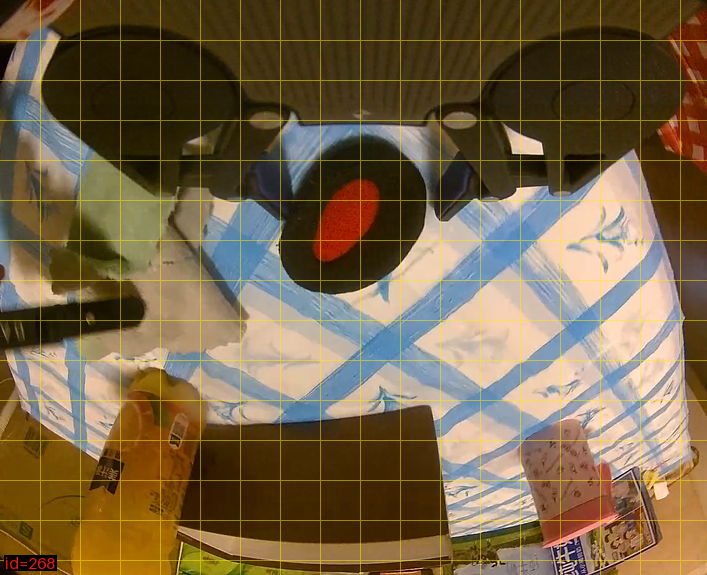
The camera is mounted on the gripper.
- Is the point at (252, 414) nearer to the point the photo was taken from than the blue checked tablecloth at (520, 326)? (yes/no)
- no
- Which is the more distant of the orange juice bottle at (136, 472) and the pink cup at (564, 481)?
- the pink cup
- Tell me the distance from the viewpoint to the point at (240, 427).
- 299 millimeters
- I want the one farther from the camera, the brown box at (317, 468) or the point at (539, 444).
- the point at (539, 444)
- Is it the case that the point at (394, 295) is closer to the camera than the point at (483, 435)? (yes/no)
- yes
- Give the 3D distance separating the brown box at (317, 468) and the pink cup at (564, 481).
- 261 millimeters
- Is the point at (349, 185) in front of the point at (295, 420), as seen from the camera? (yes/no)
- yes
